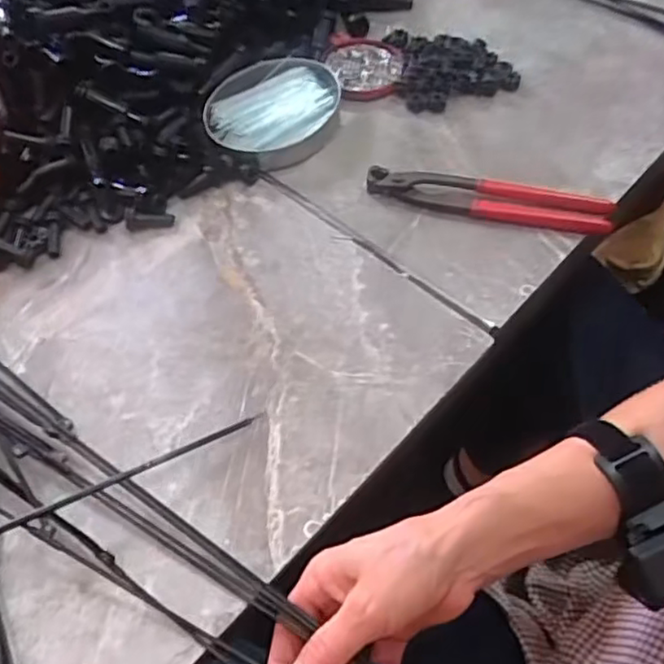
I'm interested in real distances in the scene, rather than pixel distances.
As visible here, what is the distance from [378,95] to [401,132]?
0.051 meters

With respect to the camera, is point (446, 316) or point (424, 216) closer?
point (446, 316)

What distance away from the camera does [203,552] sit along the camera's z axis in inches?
15.67

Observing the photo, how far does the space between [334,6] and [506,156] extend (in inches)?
9.80

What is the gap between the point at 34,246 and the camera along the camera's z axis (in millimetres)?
526

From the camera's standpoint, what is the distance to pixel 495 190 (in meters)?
0.536

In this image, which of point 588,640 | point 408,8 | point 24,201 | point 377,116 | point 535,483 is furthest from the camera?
point 408,8

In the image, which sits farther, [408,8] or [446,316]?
[408,8]

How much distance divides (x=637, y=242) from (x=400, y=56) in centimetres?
35.6

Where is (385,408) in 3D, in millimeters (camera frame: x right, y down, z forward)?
(37, 53, 447)

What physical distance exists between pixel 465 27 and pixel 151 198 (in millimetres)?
364

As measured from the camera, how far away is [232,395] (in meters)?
0.458

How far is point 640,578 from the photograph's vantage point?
14.20 inches

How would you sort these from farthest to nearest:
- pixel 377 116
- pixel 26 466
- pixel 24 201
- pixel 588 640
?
pixel 377 116, pixel 24 201, pixel 588 640, pixel 26 466

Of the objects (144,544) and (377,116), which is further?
(377,116)

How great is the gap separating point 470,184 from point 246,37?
26.4 cm

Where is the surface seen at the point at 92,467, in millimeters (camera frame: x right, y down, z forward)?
(-157, 89, 427)

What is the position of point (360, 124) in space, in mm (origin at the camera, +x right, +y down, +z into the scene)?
(26, -194, 598)

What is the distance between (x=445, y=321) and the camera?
48.3cm

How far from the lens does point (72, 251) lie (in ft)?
1.754

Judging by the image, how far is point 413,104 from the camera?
608mm

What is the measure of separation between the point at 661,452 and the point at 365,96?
41.3cm

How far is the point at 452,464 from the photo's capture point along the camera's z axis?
0.893 m
